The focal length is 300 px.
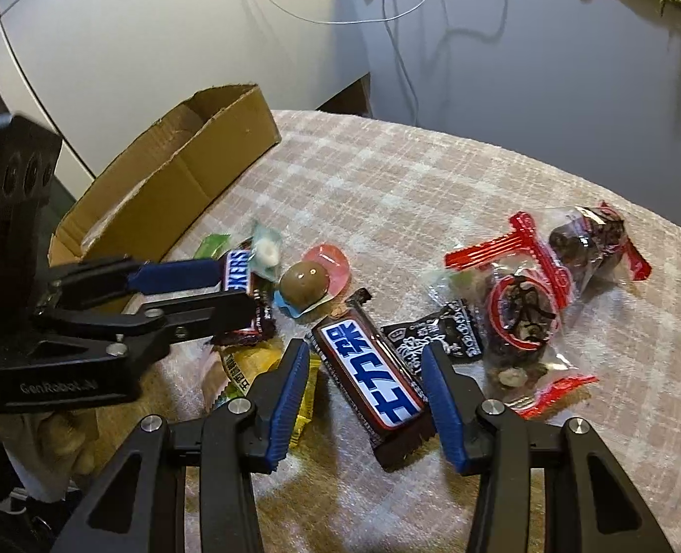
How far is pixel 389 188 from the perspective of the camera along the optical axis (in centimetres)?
20.1

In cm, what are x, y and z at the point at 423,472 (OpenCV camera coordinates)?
(3.4, 8.5, 10.8)

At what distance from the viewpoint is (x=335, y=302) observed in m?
0.165

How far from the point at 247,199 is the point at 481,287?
19.5 cm

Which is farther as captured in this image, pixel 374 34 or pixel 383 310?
pixel 374 34

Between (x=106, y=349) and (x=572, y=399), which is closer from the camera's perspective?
(x=106, y=349)

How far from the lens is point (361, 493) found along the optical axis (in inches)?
4.30

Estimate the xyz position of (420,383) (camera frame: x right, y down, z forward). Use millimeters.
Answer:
(31, 43, 114)

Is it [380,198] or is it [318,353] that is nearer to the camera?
[318,353]

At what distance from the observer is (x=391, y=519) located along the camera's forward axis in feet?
0.325

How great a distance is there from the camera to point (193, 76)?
0.359 meters

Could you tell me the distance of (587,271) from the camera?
108 millimetres

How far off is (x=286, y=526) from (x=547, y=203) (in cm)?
23.5

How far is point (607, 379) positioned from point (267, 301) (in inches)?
7.34

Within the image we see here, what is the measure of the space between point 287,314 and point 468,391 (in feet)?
0.365

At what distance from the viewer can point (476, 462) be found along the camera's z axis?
0.060m

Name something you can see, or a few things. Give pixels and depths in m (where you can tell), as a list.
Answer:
- yellow packet (261,370)
- pink wrapper (311,276): 0.162 m
- black sachet (429,337)

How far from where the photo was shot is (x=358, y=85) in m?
0.670
